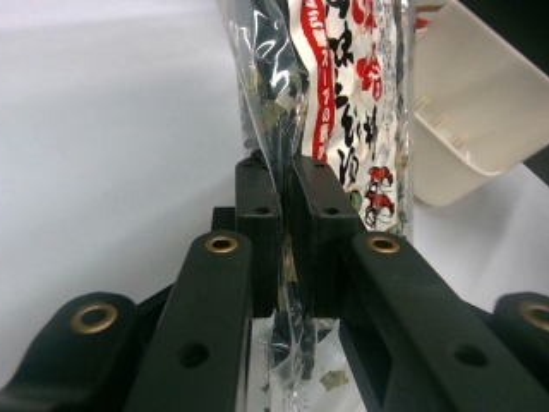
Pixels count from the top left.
Question: What's farther from the viewpoint: the spot at (23, 36) or the spot at (548, 98)?
Answer: the spot at (548, 98)

Question: Estimate the camera's range to the spot at (211, 153).
Answer: 22.6 cm

Question: What's the camera's distance to the spot at (333, 265)?
Answer: 8.6 cm

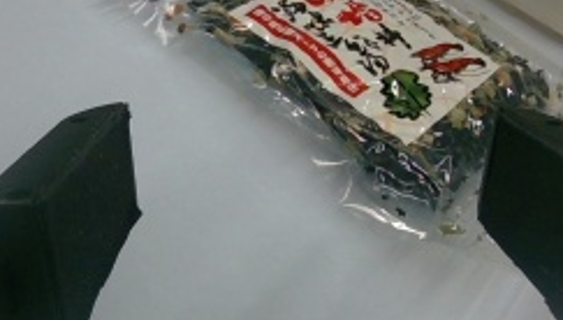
Question: What's farther from the viewpoint: the spot at (186, 295) or the spot at (77, 45)?
Answer: the spot at (77, 45)

Question: Estimate the camera's range to the spot at (401, 73).
Answer: 25.6 cm

Question: What's the camera's distance to the spot at (165, 17)?
Answer: 27.0 cm

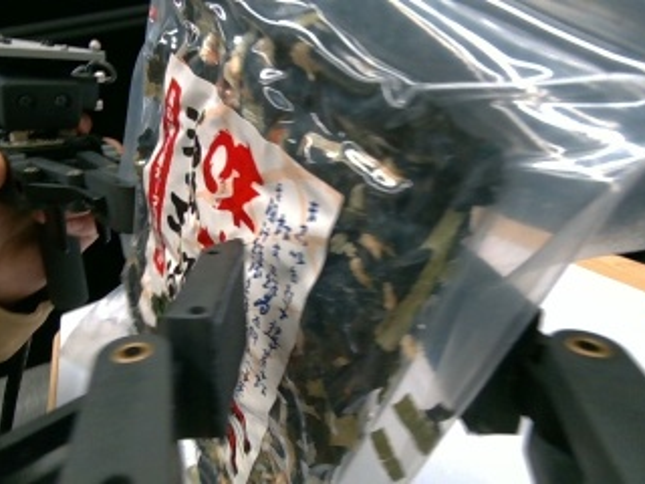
Question: What's farther from the viewpoint: the spot at (196, 206) or the spot at (637, 351)?
Answer: the spot at (637, 351)

Question: Estimate the camera's range to the spot at (73, 269).
Answer: 27.5 cm

Question: What's the camera's distance to the spot at (99, 368)?
Answer: 6.9 cm

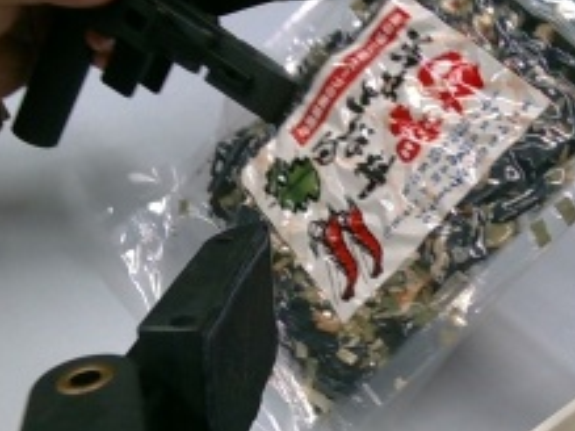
Question: What's farther from the viewpoint: the spot at (179, 300) or the spot at (550, 198)?
Answer: the spot at (550, 198)

Question: Estimate the camera's range to the spot at (539, 95).
Answer: 21.1 cm

Question: What's the camera's distance to the spot at (539, 201)?
Answer: 20.0 cm

